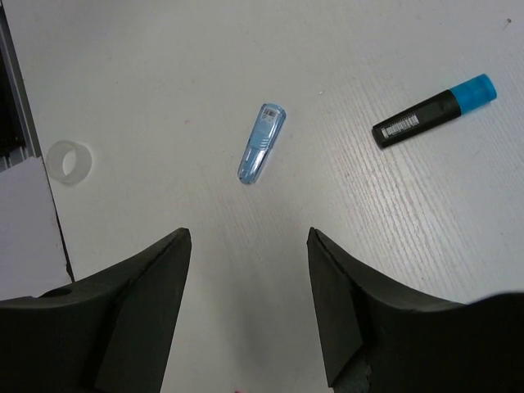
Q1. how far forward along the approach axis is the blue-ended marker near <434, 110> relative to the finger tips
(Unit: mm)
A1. 165 mm

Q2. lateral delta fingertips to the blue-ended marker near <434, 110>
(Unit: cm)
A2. right: 16.1 cm

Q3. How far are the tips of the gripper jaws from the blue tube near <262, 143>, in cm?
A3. 19.4 cm

